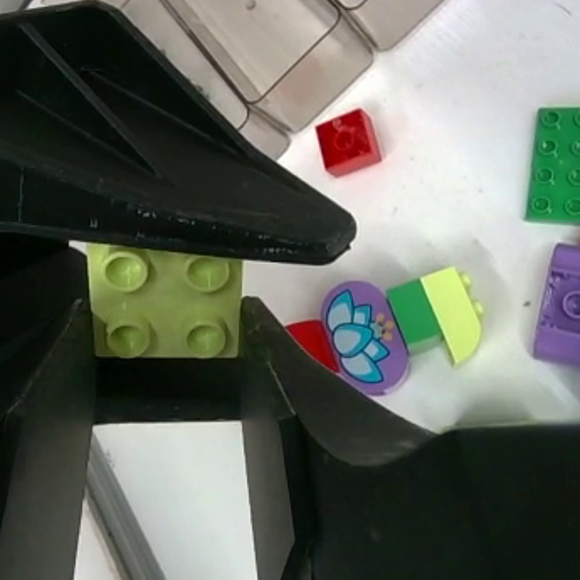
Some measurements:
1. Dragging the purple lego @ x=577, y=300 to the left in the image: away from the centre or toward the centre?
Toward the centre.
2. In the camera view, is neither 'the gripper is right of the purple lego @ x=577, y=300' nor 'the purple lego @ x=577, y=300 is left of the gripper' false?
No.
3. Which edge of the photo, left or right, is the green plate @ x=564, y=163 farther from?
Left.
